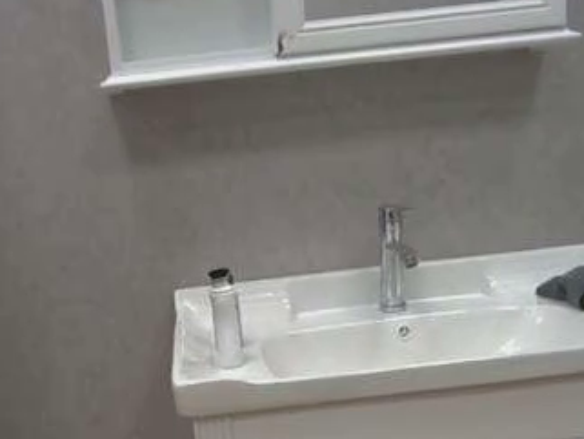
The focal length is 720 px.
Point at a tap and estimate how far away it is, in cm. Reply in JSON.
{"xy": [397, 257], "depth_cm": 127.8}
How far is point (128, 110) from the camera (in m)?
1.288
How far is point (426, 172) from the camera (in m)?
1.331
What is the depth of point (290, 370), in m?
1.218
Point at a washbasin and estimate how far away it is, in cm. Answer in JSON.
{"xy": [475, 326], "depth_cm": 126.2}
